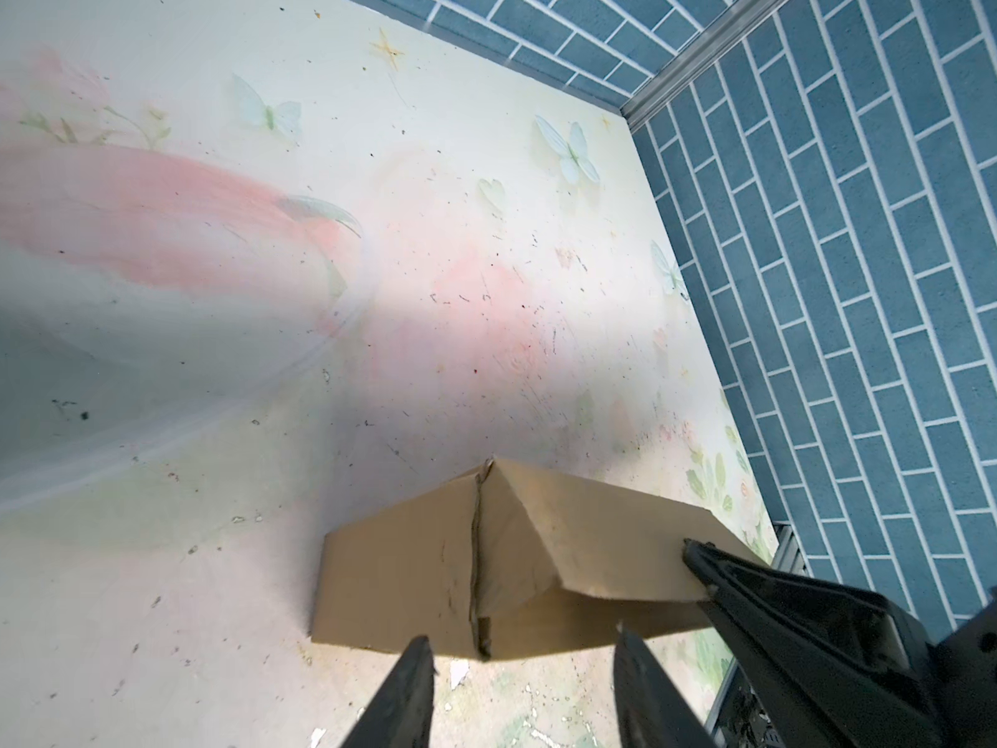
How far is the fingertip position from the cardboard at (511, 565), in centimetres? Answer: 2.9 cm
